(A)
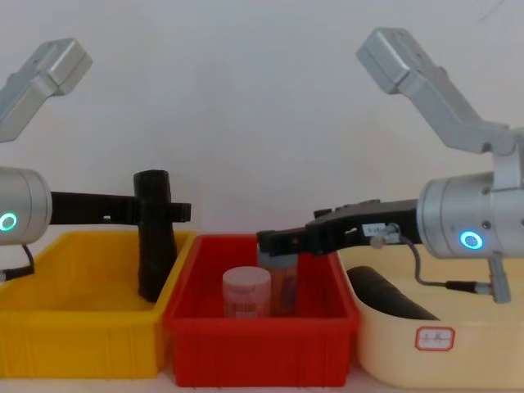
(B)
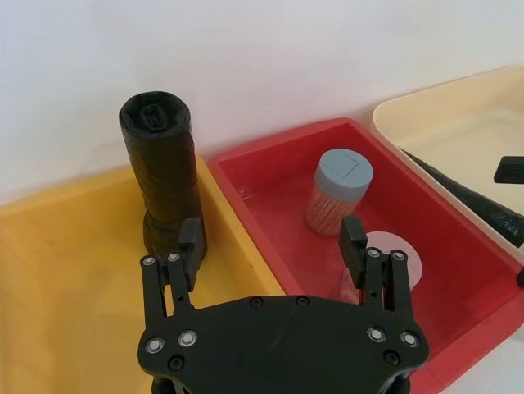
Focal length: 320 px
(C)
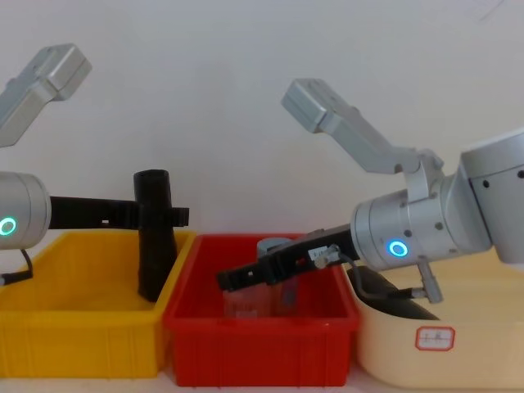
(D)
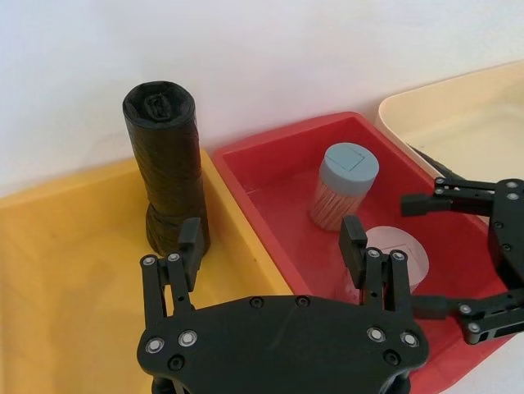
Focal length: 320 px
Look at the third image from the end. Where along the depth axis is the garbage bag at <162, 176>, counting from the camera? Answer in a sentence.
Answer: Looking through the camera, the garbage bag at <162, 176> is about 8 inches away.
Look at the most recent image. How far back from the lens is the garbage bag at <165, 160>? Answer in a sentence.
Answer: In camera coordinates, the garbage bag at <165, 160> has a depth of 8 inches.
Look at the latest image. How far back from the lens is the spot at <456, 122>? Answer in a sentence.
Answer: The camera depth at the spot at <456, 122> is 19 inches.
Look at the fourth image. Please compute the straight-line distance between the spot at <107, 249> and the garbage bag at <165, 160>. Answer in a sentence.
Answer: Between the spot at <107, 249> and the garbage bag at <165, 160>, the distance is 6 inches.
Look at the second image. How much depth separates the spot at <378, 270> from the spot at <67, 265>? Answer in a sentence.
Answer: Subtracting the depth of the spot at <378, 270> from that of the spot at <67, 265> gives 6 inches.
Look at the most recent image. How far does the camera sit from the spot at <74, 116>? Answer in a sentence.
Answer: Measured from the camera, the spot at <74, 116> is 9 inches away.
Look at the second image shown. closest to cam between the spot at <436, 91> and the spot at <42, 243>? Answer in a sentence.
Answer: Of the spot at <436, 91> and the spot at <42, 243>, the camera is closer to the spot at <42, 243>.
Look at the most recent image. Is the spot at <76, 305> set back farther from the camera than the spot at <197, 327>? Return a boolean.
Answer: True
